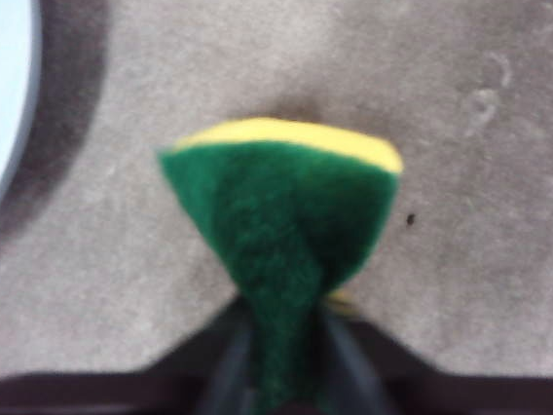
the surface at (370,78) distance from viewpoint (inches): 5.9
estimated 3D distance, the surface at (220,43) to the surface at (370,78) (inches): 2.1
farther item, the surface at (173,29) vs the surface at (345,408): surface at (173,29)
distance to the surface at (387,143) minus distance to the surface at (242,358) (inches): 2.3
